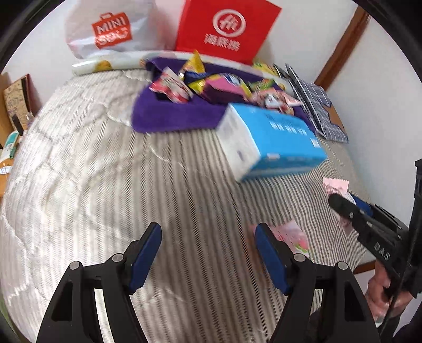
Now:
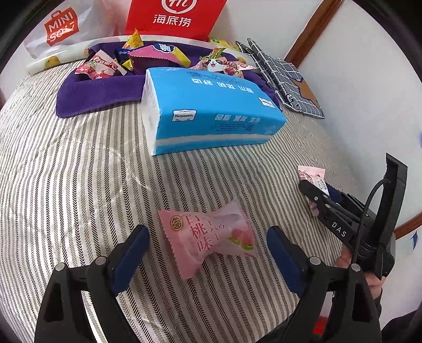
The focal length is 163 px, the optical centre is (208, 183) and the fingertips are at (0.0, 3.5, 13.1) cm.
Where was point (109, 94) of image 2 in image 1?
[191, 119]
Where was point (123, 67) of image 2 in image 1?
[190, 89]
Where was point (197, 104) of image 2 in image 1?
[280, 149]
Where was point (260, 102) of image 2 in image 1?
[311, 143]
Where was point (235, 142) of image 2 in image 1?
[290, 172]
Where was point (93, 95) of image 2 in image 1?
[175, 118]
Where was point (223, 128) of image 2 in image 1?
[288, 164]
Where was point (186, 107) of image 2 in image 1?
[273, 151]
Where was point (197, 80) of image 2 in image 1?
[273, 124]
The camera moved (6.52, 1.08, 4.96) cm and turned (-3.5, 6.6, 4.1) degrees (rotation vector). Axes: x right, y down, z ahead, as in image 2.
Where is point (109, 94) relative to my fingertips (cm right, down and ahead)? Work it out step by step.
Match in image 1: (191, 119)
Lens distortion: too large to triangulate
Depth ≈ 14.4 cm
Right of the camera ≈ -11.6 cm
Down from the camera ≈ -10.5 cm
Offset = (right, down, depth) - fingertips = (-11.6, -10.5, 14.4) - (0.0, 3.5, 13.1) = (-11.6, -14.0, 1.3) cm
Between the fingers? no
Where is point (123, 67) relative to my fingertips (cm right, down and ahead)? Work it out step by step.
Match in image 1: (190, 89)
Lens distortion: too large to triangulate
Depth ≈ 18.7 cm
Right of the camera ≈ -13.8 cm
Down from the camera ≈ -18.9 cm
Offset = (right, down, depth) - fingertips = (-13.8, -18.9, 18.7) - (0.0, 3.5, 13.1) = (-13.8, -22.4, 5.6) cm
Between the fingers? no
